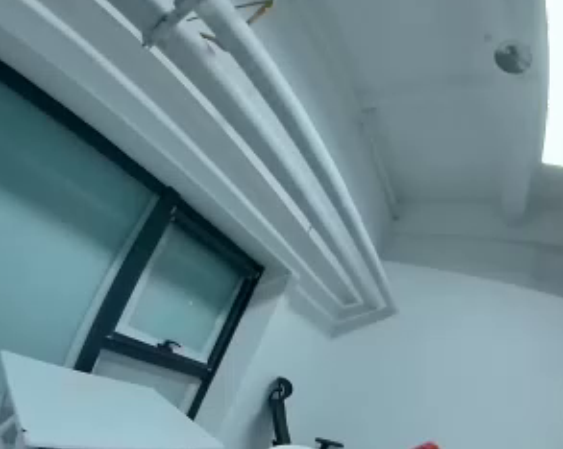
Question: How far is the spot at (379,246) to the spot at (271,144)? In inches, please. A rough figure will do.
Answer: 74

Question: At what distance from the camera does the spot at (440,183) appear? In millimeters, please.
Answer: 2722

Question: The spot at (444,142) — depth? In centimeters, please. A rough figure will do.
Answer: 236

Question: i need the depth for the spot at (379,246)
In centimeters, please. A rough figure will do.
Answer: 280

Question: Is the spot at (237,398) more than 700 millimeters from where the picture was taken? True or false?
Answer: True.

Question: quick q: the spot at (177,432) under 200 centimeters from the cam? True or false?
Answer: True.

